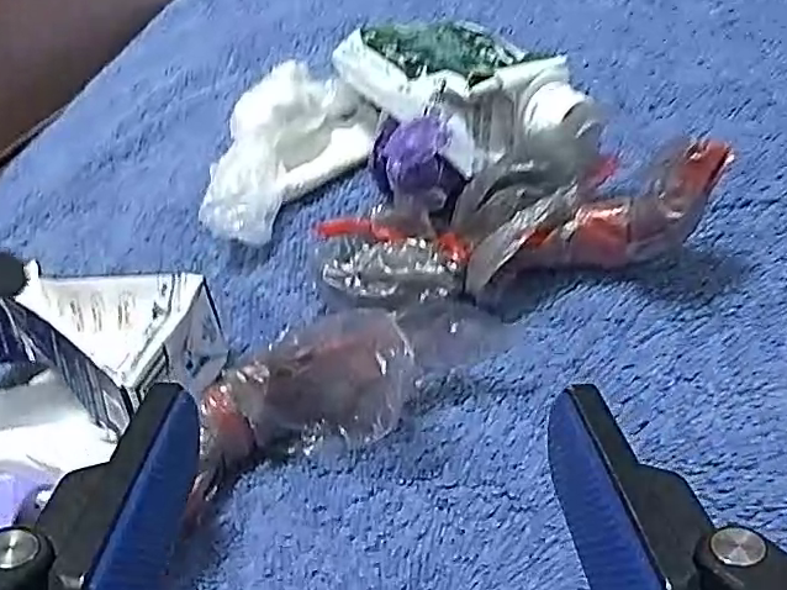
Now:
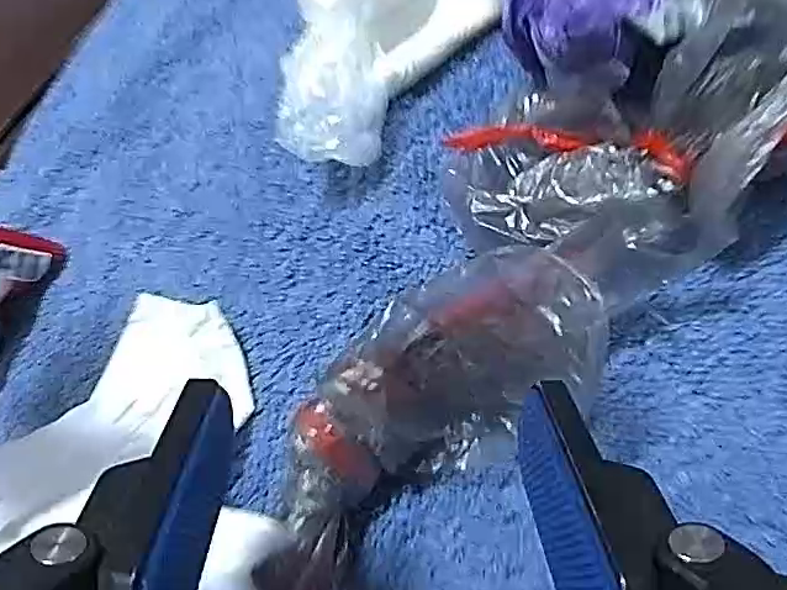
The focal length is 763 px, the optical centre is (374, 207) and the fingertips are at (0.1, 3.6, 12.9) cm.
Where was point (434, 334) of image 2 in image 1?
[309, 357]
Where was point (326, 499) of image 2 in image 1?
[211, 451]
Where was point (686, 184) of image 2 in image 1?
[465, 266]
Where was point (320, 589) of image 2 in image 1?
[190, 517]
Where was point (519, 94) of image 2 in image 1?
[373, 206]
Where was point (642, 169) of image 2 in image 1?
[438, 255]
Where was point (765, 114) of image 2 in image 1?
[518, 222]
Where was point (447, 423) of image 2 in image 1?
[304, 422]
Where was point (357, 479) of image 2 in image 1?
[235, 443]
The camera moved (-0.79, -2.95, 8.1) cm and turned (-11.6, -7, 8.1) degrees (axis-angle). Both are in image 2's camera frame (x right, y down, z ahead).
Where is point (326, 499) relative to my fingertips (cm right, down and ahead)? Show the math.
Match in image 1: (211, 451)
Lens distortion: large, but it mostly cancels out here
Corrected for the turn = (211, 451) rotated by (11.6, 7, -8.1) degrees = (335, 300)
Parallax in y = 300 - 499 = -199 px
Pixels from centre = 300 - 207 = 93 px
Depth = (focal length · move down - pixels from centre · move ahead) / parallax = (763 · (-2.95) - 93 · 8.1) / (-199) = (-2250.85 - 753.3) / (-199) = -3004.15 / (-199) = 15.1 cm
Right of the camera ≈ -1.0 cm
Down from the camera ≈ 6.1 cm
Offset = (right, down, depth) - fingertips = (-1.0, 6.1, 15.1) - (0.1, 3.6, 12.9) = (-1.1, 2.5, 2.2) cm
Would the fingertips close on that exact spot? no
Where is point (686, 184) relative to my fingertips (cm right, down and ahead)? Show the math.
Match in image 1: (465, 266)
Lens distortion: too large to triangulate
Estimated depth ≈ 14.4 cm
Right of the camera ≈ 6.3 cm
Down from the camera ≈ -0.5 cm
Offset = (right, down, depth) - fingertips = (6.3, -0.5, 14.4) - (0.1, 3.6, 12.9) = (6.2, -4.1, 1.5) cm
Would the fingertips close on that exact spot? no
